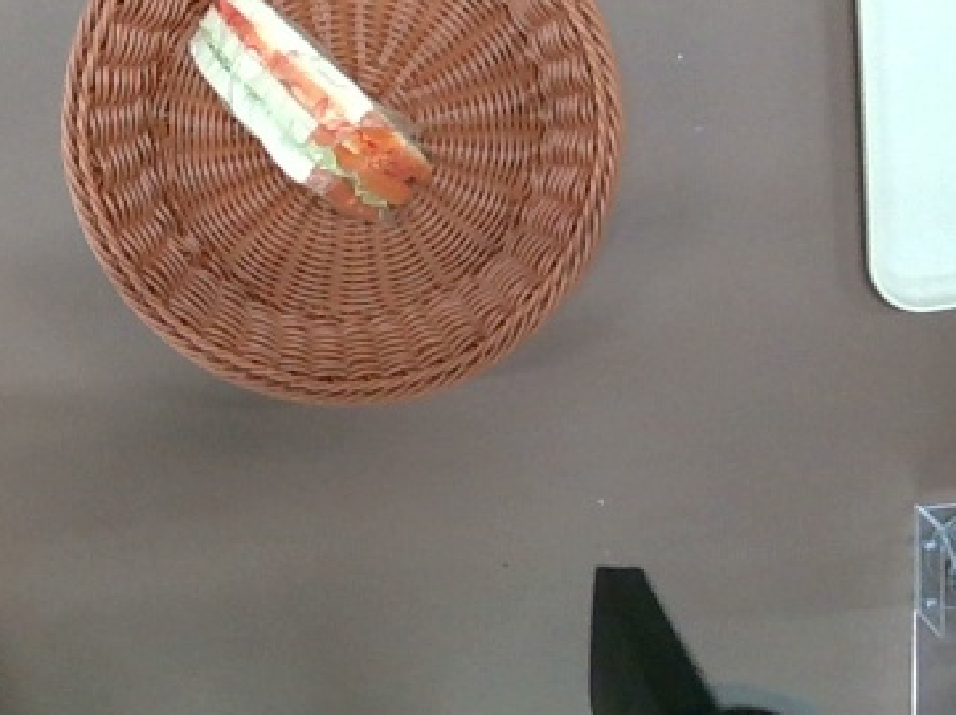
(1) How far are you from the round wicker basket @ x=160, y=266? Measure from the fingertips. Round it.
Solution: Approximately 43 centimetres
(2) Are the gripper fingertips closer than 20 centimetres to the sandwich?
Solution: Nope
